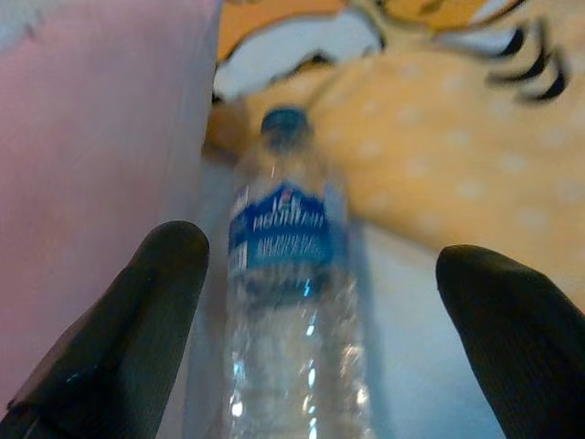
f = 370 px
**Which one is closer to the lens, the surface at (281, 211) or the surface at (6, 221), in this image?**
surface at (6, 221)

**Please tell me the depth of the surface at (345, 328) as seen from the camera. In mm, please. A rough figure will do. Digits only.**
169

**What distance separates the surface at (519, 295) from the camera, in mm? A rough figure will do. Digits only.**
70

